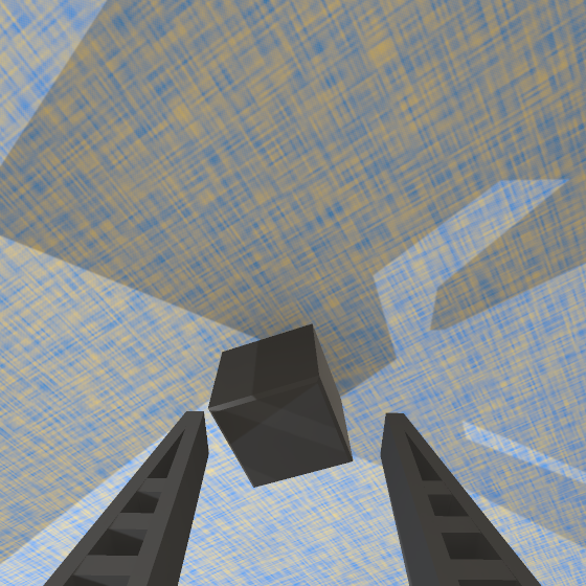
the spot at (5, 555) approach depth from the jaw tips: 2.9cm
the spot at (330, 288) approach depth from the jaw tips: 3.4cm
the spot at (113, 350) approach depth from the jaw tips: 3.2cm
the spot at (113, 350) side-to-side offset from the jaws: Left by 6.2cm
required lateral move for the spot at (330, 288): Right
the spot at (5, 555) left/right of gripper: Left
